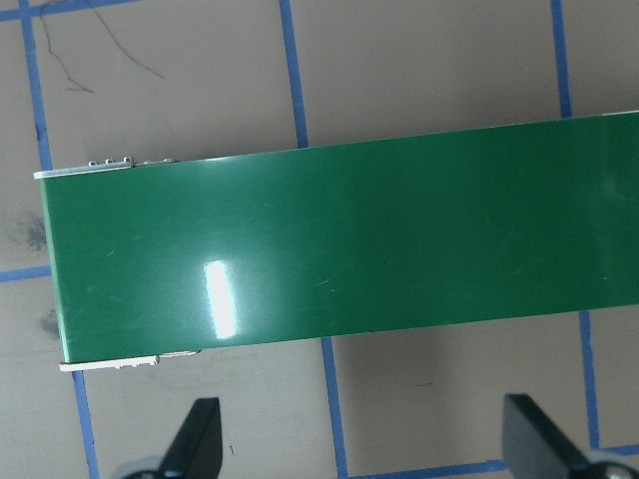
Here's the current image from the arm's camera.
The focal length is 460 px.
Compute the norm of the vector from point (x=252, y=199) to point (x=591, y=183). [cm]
26.4 centimetres.

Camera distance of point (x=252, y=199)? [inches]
14.3 inches.

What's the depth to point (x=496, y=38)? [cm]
41.6 centimetres.

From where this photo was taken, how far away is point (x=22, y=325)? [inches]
17.3 inches.

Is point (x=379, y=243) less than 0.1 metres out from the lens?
No.

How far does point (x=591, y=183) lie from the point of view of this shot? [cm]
35.7 centimetres.

